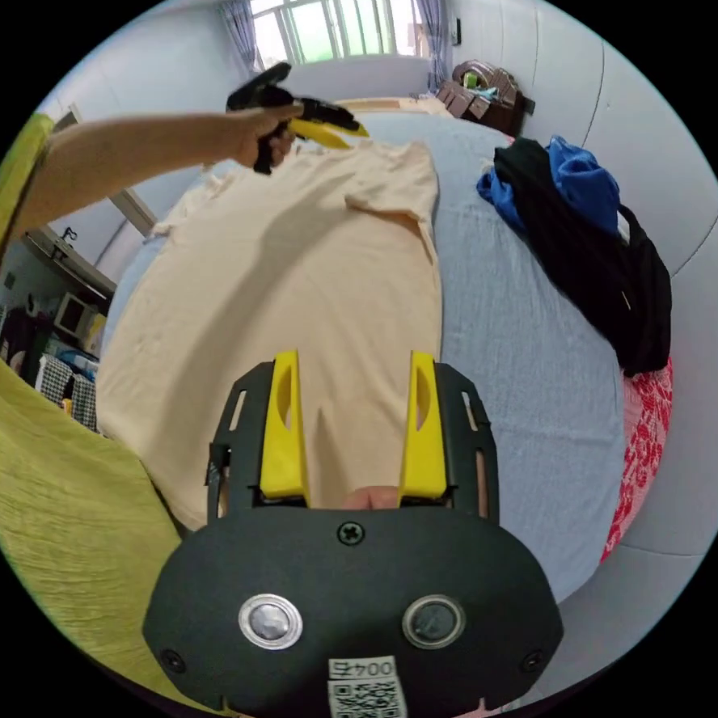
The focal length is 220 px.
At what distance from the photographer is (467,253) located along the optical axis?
25.6 cm

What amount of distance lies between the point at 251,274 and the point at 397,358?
8.99 inches

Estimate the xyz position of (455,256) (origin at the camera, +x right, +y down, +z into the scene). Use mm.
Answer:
(124, -131, 256)

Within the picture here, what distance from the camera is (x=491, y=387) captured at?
19.9 centimetres

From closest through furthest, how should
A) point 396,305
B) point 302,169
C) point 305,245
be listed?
point 396,305 < point 305,245 < point 302,169

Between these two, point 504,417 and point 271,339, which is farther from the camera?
point 271,339

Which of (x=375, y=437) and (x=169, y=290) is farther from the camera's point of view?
(x=169, y=290)

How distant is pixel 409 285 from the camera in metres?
0.243

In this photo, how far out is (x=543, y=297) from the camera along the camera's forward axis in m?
0.225

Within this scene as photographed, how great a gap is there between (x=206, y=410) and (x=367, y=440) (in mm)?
184

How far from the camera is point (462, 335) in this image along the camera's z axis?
22.1 cm

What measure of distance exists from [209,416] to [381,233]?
1.029 ft

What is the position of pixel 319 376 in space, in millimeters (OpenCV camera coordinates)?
(-39, 17, 219)

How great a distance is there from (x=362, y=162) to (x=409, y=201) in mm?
199

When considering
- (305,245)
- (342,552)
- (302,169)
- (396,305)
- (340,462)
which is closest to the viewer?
(342,552)

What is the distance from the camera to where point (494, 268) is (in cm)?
24.5

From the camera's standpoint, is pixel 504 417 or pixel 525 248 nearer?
pixel 504 417

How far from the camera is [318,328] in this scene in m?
0.237

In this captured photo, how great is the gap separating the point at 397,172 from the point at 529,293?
30.9 centimetres

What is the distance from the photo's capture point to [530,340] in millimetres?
209

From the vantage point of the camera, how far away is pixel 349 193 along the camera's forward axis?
31.4 cm

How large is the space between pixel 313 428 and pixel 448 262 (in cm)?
24.6

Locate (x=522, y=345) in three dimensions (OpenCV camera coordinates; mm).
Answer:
(180, -15, 209)
